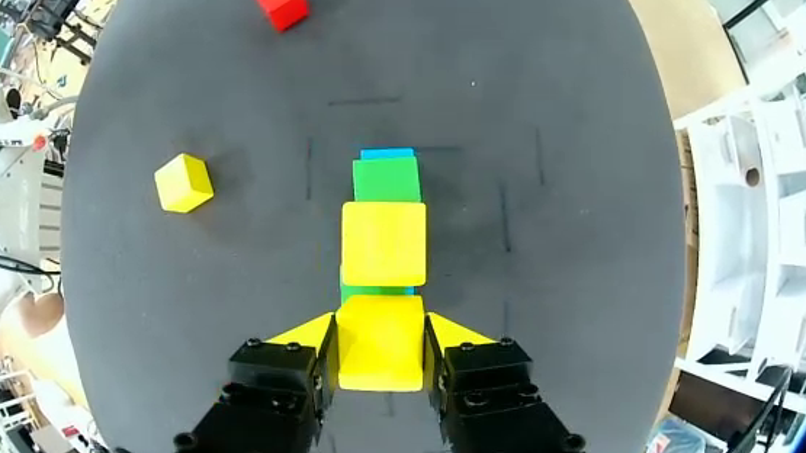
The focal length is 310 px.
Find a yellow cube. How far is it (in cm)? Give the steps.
Position in the image: (384, 231)
Opposite edges: (384, 202), (384, 285)
Size in pixels = 285 - 202 = 83 px
Actual size: about 2.9 cm
Distance from the camera = focal length * actual size / size in pixels = 310 * 2.9 / 83 = 10.8 cm
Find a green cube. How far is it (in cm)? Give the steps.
Position in the image: (379, 179)
Opposite edges: (353, 179), (418, 179)
Size in pixels = 418 - 353 = 65 px
Actual size: about 3.0 cm
Distance from the camera = focal length * actual size / size in pixels = 310 * 3.0 / 65 = 14.3 cm
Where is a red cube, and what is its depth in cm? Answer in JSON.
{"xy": [283, 2], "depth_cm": 18.4}
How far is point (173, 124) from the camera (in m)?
0.204
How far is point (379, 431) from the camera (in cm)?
18.2
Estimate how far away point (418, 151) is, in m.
0.201
